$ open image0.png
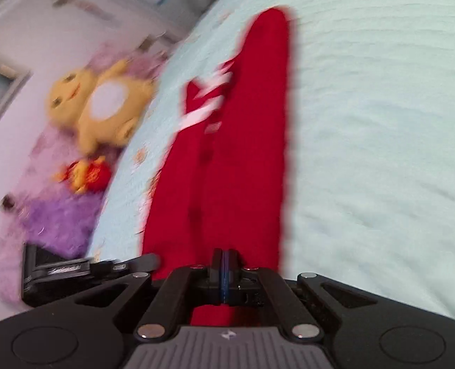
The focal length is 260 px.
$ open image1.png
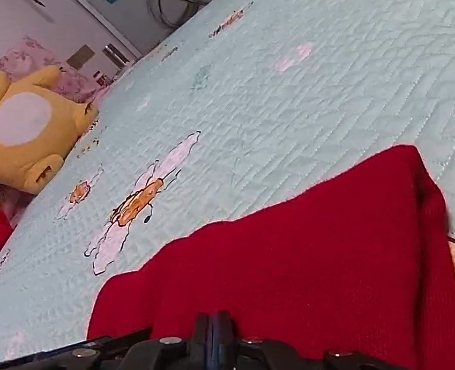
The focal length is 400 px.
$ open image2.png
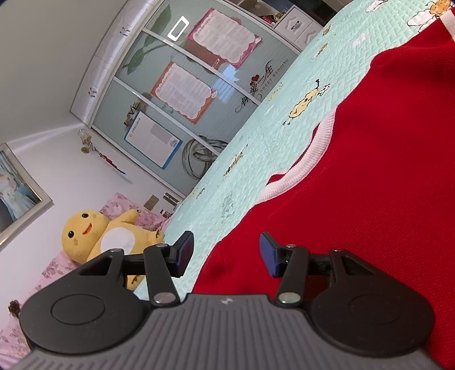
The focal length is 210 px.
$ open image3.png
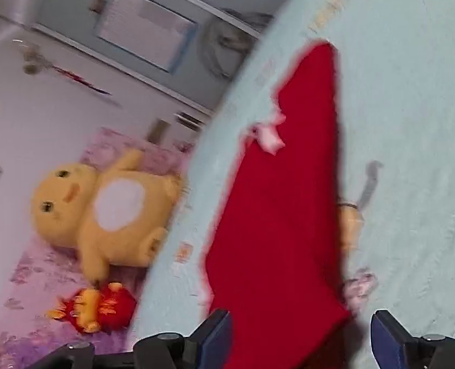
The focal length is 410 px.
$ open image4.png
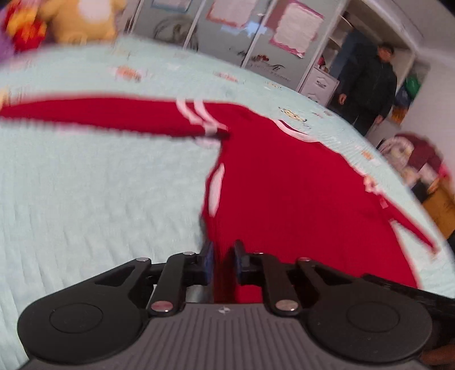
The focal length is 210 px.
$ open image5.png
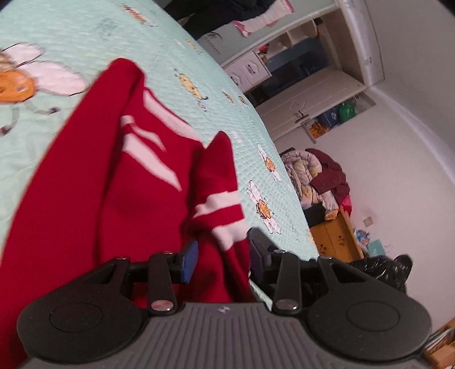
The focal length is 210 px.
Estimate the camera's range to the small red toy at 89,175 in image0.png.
roughly 116.2 cm

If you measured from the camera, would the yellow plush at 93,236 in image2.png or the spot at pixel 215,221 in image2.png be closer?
the spot at pixel 215,221 in image2.png

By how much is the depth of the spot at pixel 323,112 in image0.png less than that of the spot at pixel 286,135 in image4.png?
31.4 cm

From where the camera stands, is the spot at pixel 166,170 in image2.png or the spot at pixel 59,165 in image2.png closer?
the spot at pixel 59,165 in image2.png

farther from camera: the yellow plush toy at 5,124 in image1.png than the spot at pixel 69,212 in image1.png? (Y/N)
Y

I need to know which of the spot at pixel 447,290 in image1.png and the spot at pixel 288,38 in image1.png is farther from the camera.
the spot at pixel 288,38 in image1.png

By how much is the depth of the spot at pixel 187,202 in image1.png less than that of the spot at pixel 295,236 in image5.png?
27.0 cm

